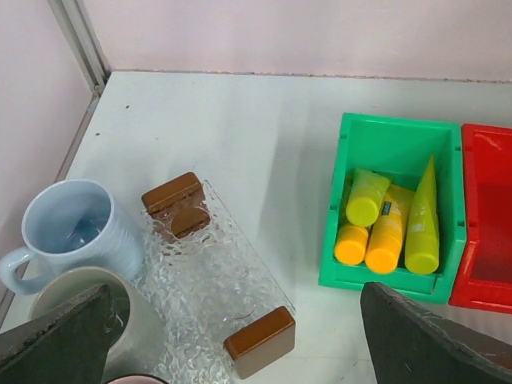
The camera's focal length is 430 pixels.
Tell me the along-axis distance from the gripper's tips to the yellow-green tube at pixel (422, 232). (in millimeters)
176
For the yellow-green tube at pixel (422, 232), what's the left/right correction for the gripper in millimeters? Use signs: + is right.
+168
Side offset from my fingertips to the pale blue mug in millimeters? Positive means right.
-180
